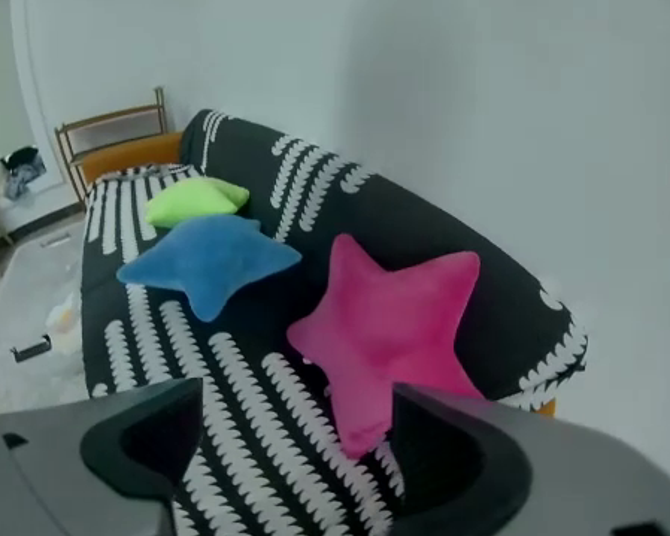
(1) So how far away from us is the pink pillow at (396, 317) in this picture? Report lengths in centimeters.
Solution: About 29.1 centimeters
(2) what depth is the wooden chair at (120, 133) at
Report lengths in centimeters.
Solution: About 102.5 centimeters
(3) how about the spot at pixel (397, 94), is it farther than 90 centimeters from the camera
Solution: No
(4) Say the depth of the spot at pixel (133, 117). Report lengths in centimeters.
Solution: About 103.4 centimeters
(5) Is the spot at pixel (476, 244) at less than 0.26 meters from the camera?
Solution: No
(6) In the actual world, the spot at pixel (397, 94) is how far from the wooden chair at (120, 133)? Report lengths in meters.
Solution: About 1.854 meters
